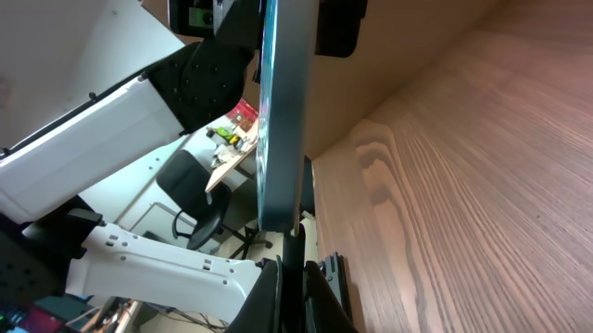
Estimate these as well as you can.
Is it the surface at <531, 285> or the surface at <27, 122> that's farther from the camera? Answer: surface at <27, 122>
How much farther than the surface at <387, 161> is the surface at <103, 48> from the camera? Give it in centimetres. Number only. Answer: 181.4
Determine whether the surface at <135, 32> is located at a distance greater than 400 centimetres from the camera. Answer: no
